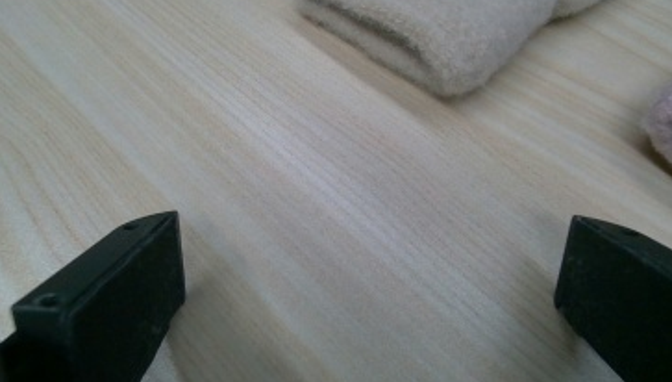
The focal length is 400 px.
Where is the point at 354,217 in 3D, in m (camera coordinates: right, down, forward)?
(0.005, 0.007, 0.109)

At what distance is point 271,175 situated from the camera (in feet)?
0.377

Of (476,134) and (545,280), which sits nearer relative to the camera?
(545,280)

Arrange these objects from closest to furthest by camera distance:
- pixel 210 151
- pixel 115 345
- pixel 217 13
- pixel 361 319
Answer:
pixel 115 345
pixel 361 319
pixel 210 151
pixel 217 13

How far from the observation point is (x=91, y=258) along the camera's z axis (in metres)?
0.063

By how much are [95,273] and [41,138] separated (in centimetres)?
8.7

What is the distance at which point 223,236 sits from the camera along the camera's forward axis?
106 mm

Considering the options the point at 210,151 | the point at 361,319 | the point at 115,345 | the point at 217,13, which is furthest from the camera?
the point at 217,13

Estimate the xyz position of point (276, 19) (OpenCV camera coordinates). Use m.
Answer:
(-0.021, -0.062, 0.145)

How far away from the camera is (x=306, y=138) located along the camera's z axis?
0.121 m

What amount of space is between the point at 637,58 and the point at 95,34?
0.189 metres

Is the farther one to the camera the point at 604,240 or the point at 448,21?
the point at 448,21

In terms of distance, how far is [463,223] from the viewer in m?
0.108

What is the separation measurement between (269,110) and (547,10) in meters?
0.095

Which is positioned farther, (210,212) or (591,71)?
(591,71)

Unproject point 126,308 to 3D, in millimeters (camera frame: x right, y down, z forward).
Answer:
(-34, 19, 64)

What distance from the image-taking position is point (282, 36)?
141 mm

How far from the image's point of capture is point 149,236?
7.2 cm

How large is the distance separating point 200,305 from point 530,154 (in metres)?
0.100

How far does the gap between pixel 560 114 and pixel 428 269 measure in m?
0.068

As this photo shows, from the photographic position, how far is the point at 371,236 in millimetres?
106

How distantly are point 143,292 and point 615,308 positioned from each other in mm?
84

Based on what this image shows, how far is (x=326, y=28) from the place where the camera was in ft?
0.470
